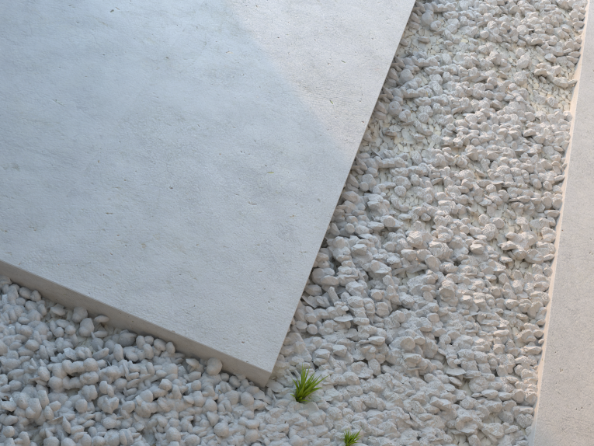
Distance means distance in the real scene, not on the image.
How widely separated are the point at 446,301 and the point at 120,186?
1.13m

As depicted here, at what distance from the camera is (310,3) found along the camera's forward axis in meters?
2.97

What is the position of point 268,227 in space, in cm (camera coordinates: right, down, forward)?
(-9, 1, 221)

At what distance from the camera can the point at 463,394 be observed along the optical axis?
2113mm

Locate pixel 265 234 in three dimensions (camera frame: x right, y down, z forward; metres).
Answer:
(-0.10, 0.04, 2.19)

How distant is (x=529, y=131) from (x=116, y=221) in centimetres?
179

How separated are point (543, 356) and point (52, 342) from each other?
5.12 feet

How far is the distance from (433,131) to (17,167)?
5.28 feet

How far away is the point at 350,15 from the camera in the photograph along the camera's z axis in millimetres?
2992

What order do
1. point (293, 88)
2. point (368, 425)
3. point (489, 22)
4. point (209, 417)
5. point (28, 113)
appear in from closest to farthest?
point (209, 417) → point (368, 425) → point (28, 113) → point (293, 88) → point (489, 22)

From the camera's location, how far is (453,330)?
2254 mm

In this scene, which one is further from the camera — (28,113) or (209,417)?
(28,113)

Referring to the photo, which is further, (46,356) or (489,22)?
(489,22)

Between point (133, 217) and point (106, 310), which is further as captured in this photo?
point (133, 217)

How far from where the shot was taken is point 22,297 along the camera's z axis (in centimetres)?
195

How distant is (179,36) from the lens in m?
2.65

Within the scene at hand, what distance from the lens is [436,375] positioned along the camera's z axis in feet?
7.00

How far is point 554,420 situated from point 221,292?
1.12 metres

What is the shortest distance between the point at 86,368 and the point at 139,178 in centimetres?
66

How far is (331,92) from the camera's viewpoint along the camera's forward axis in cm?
268

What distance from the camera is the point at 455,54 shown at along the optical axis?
3213mm

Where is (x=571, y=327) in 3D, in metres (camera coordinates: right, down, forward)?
(0.95, 0.36, 2.36)

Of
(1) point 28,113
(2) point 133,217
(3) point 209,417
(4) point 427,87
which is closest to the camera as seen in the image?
(3) point 209,417
